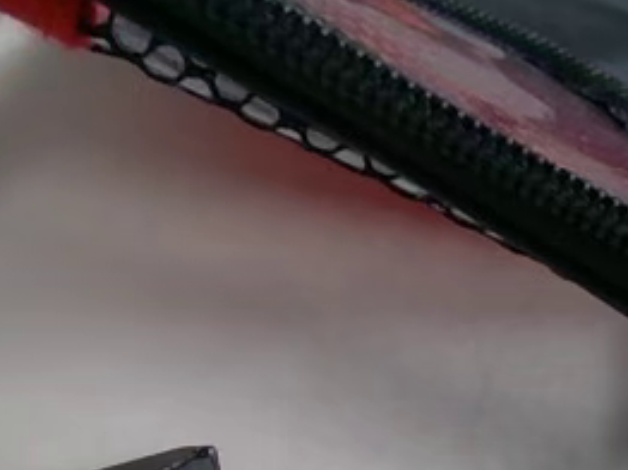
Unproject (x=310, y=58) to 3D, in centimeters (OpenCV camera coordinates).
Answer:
(0.0, -1.5, 8.2)

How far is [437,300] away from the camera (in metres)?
0.154

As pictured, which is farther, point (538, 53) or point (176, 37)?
point (538, 53)

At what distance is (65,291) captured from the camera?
0.145 meters

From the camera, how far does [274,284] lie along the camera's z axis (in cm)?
15.1

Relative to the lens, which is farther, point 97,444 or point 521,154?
point 97,444

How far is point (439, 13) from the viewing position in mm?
186

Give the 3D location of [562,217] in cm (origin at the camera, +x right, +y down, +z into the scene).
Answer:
(2.4, -0.2, 8.9)

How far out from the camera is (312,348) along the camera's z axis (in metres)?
0.142

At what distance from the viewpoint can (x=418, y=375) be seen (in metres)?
0.142

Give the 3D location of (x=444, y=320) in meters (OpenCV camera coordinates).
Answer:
(0.021, 0.014, 0.151)

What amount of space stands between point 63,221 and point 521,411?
0.253 feet

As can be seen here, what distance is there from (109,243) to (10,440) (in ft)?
0.125

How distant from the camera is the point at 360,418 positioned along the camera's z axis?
0.442 ft

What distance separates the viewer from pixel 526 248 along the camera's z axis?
0.092 m

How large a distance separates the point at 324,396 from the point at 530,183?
0.194 feet

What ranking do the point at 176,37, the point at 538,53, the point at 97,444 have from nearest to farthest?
the point at 176,37 → the point at 97,444 → the point at 538,53

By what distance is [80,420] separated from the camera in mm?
128

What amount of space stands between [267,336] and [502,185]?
0.063 m

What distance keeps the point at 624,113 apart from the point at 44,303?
0.341ft

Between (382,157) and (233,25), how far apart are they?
0.017m

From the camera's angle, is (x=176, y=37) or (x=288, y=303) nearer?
(x=176, y=37)

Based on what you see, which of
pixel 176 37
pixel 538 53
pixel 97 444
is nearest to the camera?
pixel 176 37
